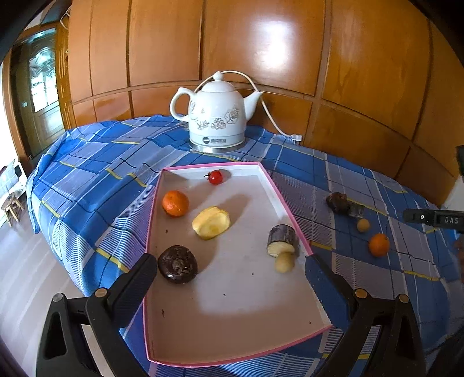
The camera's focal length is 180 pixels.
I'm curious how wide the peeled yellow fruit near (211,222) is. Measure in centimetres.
Looks like 4.9 centimeters.

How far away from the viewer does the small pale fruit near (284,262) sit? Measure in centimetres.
Approximately 19.0 centimeters.

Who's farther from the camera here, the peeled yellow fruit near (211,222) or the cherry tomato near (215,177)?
That's the cherry tomato.

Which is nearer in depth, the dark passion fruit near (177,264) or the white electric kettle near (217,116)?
The dark passion fruit sits closer.

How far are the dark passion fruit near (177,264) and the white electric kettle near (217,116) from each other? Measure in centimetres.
Around 32.1 centimeters.

